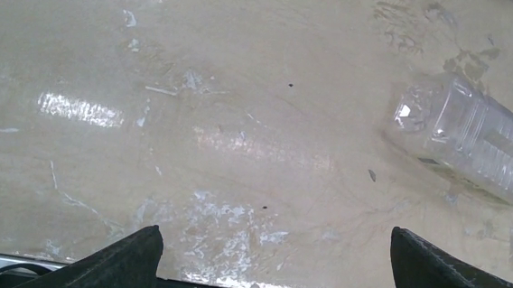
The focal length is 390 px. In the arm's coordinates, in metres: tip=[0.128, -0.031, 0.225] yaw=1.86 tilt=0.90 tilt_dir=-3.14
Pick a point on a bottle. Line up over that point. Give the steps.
Bottle: at (452, 126)
Going straight down, the gripper lands at: (202, 198)
Error right in the picture ≈ 0.221 m
Error up in the picture ≈ 0.069 m
Picture right, in the arm's axes = (cos(yaw), sin(yaw)) = (cos(1.86), sin(1.86)) = (-0.285, 0.958)
Picture up, in the arm's axes = (-sin(yaw), cos(yaw)) = (-0.958, -0.285)
Move = error right * picture right + error up * picture up = 0.221 * (-0.285, 0.958) + 0.069 * (-0.958, -0.285) = (-0.129, 0.192) m
Goal = tip + move = (0.128, -0.031) + (-0.129, 0.192) = (-0.001, 0.161) m
Length of the move = sqrt((-0.129)^2 + 0.192^2) = 0.231 m
Lined up before moving (within 0.02 m)? 0.231 >= 0.02, so no
